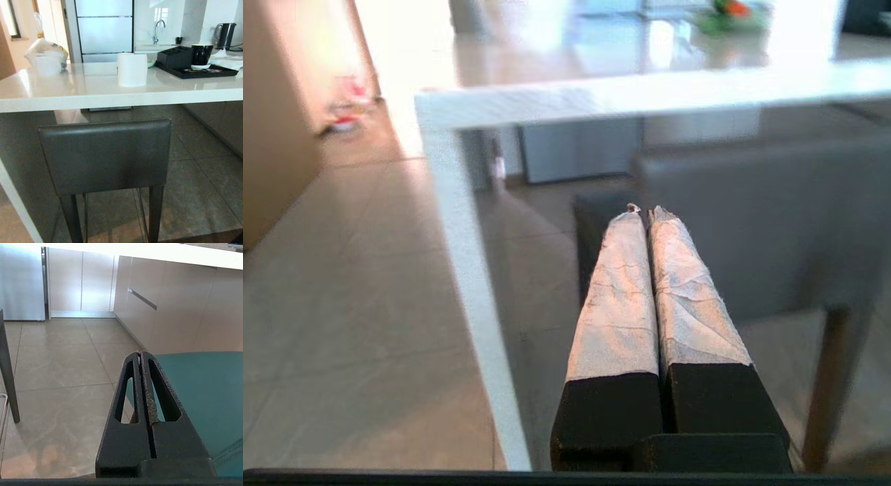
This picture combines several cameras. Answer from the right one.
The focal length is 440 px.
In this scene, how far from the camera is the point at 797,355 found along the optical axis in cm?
123.6

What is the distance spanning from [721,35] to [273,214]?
2.327 metres

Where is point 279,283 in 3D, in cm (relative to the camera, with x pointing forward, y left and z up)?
(181.8, 112.1, -16.1)

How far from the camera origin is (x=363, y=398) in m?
1.274

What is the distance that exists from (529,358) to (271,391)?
0.741 meters

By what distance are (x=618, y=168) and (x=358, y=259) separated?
136.2cm

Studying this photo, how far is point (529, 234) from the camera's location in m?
1.971

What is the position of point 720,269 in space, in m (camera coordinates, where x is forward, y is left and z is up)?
(0.526, -0.191, -0.033)

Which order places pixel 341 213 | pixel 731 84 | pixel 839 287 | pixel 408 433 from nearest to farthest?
pixel 731 84 < pixel 839 287 < pixel 408 433 < pixel 341 213

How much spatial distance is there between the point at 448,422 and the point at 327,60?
12.007 feet

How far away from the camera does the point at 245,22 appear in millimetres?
2293

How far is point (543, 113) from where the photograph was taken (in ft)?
1.536

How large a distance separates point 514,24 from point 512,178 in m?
1.802

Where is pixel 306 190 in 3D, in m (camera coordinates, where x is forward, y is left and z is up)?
(2.635, 1.469, 0.302)

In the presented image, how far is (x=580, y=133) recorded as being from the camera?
90.96 inches

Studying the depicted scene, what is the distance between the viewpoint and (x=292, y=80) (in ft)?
8.772

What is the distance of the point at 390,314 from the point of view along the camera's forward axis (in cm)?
158.8

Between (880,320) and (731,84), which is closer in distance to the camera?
(731,84)

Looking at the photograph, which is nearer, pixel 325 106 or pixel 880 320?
pixel 880 320

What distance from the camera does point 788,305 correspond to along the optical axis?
1.902ft

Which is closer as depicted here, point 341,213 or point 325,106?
point 341,213

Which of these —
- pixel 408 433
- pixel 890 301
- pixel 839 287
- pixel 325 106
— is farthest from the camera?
pixel 325 106

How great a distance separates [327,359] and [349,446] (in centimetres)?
36.9
